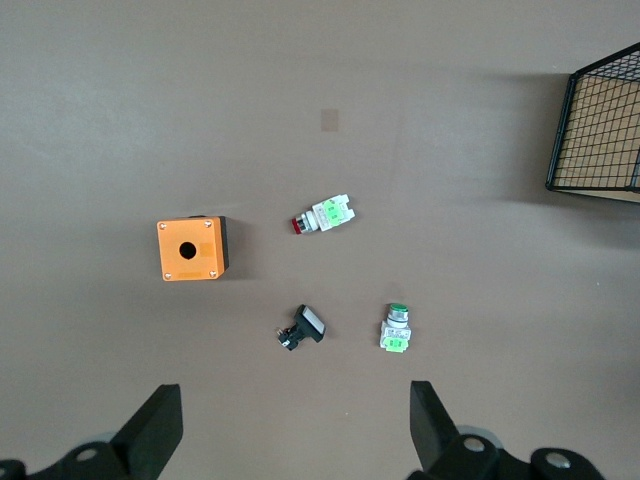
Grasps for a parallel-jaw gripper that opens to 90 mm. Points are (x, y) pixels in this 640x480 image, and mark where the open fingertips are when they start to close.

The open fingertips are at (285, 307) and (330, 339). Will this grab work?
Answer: Yes

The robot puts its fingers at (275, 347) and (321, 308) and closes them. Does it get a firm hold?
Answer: Yes

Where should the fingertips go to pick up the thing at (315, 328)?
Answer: [[285, 313], [330, 336]]

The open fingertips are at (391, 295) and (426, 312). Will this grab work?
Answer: No

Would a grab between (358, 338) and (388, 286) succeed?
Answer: No

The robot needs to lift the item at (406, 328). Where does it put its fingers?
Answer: [[375, 322], [414, 328]]

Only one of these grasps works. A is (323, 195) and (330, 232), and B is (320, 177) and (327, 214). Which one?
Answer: A

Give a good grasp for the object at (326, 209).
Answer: [[314, 196], [330, 234]]

